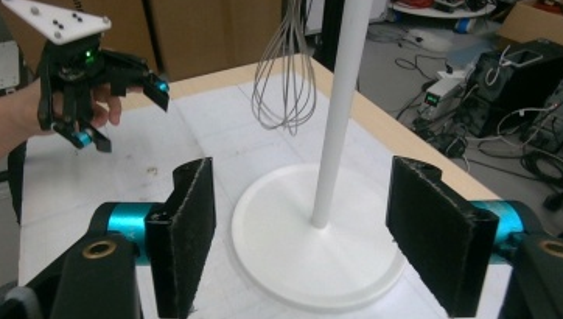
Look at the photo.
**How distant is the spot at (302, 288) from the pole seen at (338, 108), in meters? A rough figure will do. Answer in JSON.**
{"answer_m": 0.18}

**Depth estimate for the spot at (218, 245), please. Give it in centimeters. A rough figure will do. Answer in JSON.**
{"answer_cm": 39}

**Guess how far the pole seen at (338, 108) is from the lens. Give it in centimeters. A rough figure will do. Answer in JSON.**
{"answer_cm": 29}

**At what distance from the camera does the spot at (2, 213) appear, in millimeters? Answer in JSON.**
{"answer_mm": 1214}

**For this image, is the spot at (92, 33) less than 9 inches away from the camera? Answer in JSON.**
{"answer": false}

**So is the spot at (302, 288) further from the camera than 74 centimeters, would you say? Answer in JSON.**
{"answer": false}

